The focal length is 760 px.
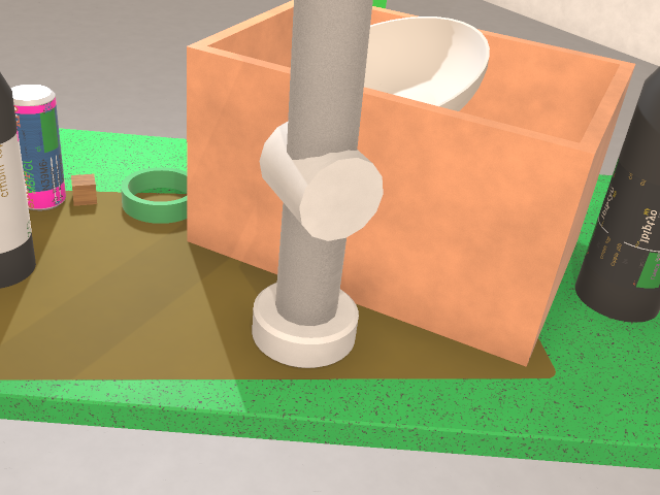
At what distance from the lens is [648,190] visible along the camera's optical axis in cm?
71.4

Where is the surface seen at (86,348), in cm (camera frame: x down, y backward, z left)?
(9.0, -67.1, 21.9)

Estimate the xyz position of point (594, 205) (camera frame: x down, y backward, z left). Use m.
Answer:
(-0.054, -0.996, -0.344)

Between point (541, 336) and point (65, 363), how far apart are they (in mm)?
451

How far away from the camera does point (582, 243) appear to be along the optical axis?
91.1 cm

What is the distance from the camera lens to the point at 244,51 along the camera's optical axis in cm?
78.7

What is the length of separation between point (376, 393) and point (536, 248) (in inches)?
7.32

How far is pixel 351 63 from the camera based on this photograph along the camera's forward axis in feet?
1.792

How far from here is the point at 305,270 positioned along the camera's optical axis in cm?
64.1

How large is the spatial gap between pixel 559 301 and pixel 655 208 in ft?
0.468

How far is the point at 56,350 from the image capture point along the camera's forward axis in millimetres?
665

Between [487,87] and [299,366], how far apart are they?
39.9cm

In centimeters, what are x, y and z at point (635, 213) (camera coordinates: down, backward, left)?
(-3.2, -73.0, -29.1)

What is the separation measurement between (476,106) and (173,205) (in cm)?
36.5

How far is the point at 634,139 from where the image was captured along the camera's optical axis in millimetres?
714

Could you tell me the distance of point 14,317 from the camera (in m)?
0.696

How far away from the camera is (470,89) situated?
695 mm
